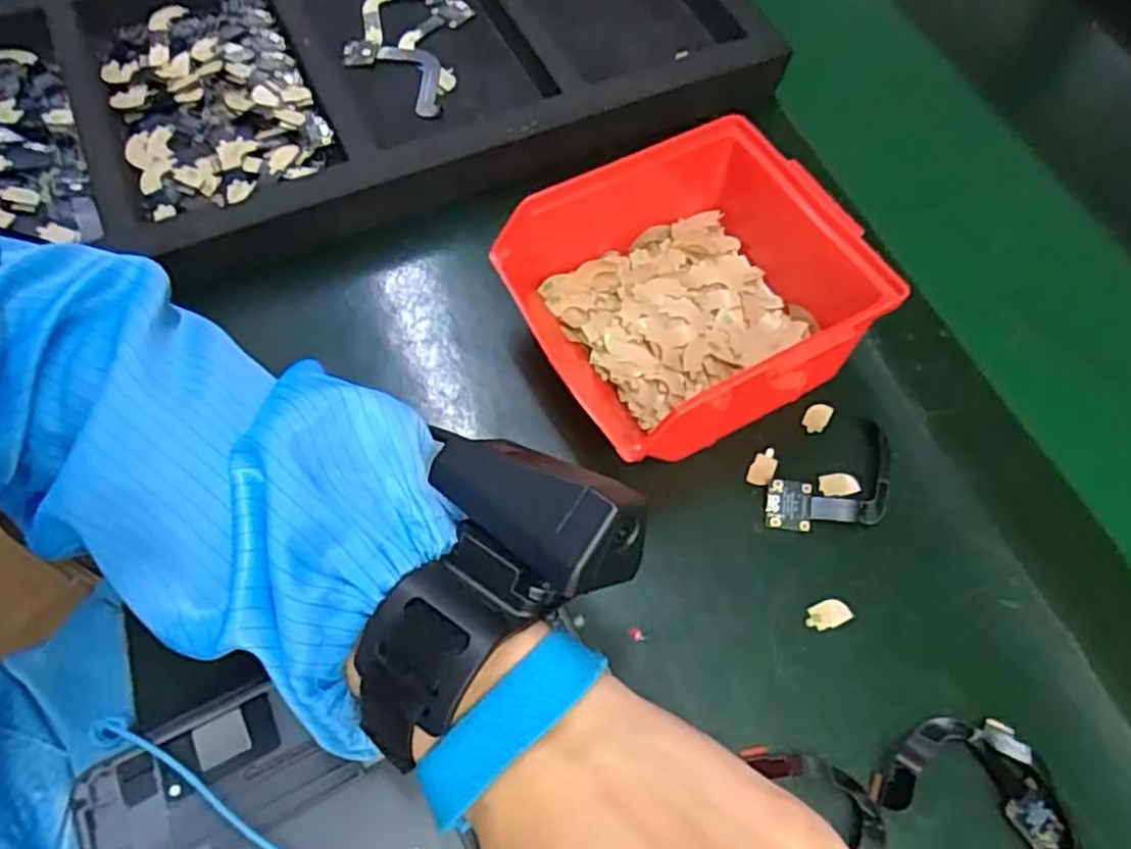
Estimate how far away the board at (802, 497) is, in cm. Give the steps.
Edges: (767, 485), (889, 485)
Physical size ≈ 5.3 cm
Apparent size = 889 - 767 = 122 px
Focal length ≈ 720 px
Depth = focal length × physical size / apparent size = 720 × 5.3 / 122 = 31.3 cm
